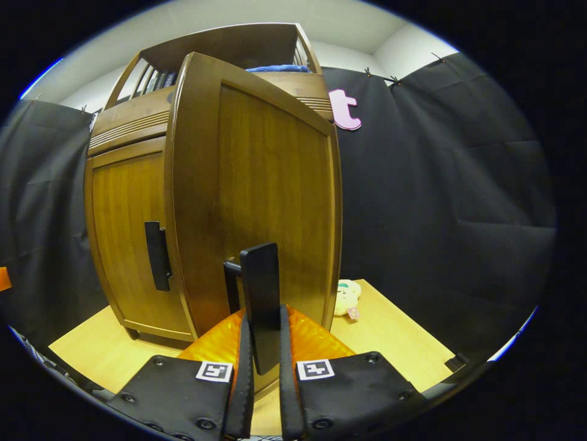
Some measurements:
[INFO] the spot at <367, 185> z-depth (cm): 75
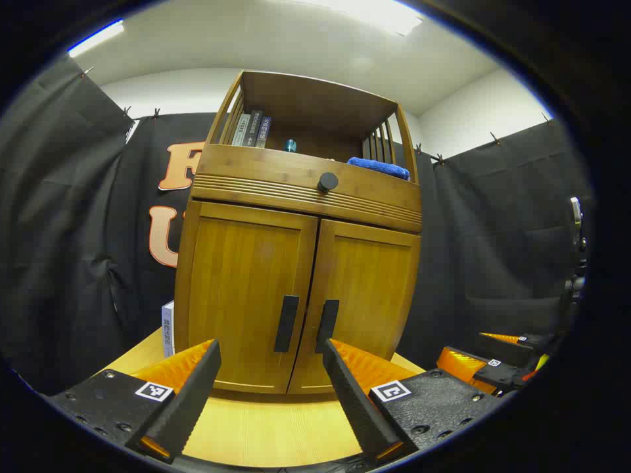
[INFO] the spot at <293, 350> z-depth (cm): 42
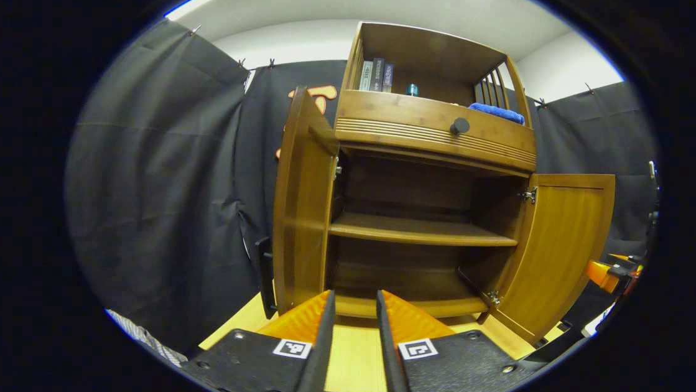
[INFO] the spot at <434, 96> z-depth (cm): 77
